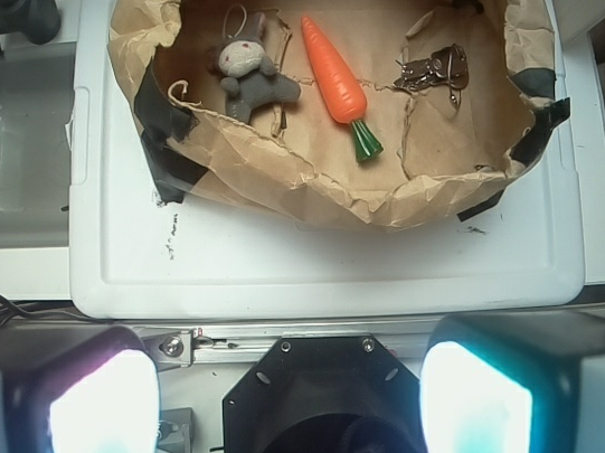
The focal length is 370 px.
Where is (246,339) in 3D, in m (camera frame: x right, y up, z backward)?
(-0.041, -0.084, -0.274)

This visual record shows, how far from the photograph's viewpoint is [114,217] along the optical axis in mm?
275

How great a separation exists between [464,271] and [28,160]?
0.38 metres

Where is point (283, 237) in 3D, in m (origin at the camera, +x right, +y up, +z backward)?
(-0.014, -0.008, -0.280)

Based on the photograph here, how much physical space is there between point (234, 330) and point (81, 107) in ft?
0.71

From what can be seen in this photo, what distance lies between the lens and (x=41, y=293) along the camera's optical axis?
275 millimetres

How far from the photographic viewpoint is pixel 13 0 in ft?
0.84

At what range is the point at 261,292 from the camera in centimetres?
27.5

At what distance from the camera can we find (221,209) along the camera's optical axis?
11.00 inches

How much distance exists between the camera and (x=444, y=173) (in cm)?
29.4

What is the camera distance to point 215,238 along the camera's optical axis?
277mm

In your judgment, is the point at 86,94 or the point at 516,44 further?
the point at 86,94

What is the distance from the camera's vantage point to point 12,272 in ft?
0.91

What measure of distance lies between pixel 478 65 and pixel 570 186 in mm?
122

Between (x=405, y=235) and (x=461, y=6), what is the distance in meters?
0.19

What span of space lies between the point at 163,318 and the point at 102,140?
14.9 centimetres

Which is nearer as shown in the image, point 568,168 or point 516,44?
point 516,44

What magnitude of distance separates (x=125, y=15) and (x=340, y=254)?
209mm

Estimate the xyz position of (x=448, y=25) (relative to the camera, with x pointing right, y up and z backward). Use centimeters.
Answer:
(12.0, 16.4, -29.6)

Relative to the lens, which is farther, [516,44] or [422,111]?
[422,111]

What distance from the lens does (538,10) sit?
0.20 metres
